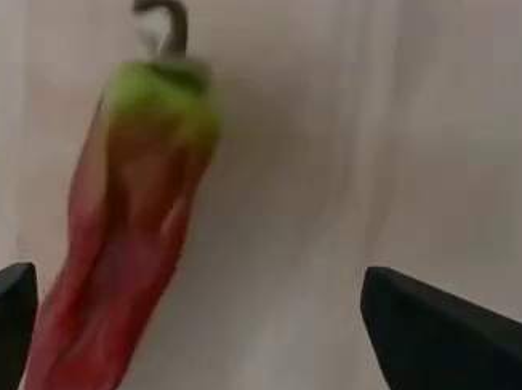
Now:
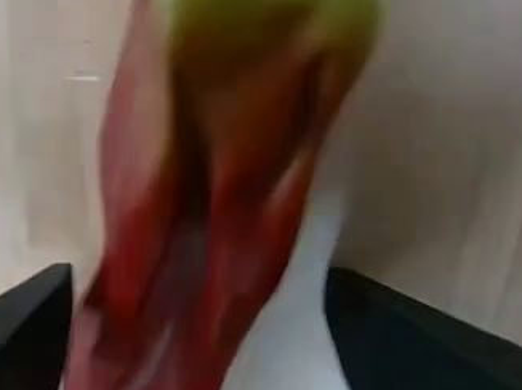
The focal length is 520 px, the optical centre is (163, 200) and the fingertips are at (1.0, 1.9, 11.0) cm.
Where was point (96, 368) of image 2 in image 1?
[53, 334]
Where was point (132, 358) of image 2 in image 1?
[75, 330]
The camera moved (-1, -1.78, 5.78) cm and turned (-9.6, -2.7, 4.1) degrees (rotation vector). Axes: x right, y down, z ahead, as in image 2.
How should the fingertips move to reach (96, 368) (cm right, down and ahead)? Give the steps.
Match in image 1: (53, 334)
Lens distortion: small
Without the rotation = (53, 334) rotated by (9.6, 2.7, -4.1) degrees = (88, 250)
Parallax in y = 250 - 368 = -118 px
Pixels from centre = 250 - 200 = 50 px
Depth = (focal length * move down - pixels from centre * move ahead) / parallax = (520 * (-1.78) - 50 * 5.78) / (-118) = (-925.6 - 289) / (-118) = -1214.6 / (-118) = 10.3 cm
Right of the camera = (x - centre x) * depth / focal length = (96 - 163) * 10.3 / 520 = -1.3 cm
Down from the camera = (y - centre y) * depth / focal length = (368 - 200) * 10.3 / 520 = 3.3 cm
From the fingertips = (right, down, depth) - fingertips = (-1.3, 3.3, 10.3) - (1.0, 1.9, 11.0) = (-2.3, 1.4, -0.7) cm
Between the fingers? maybe
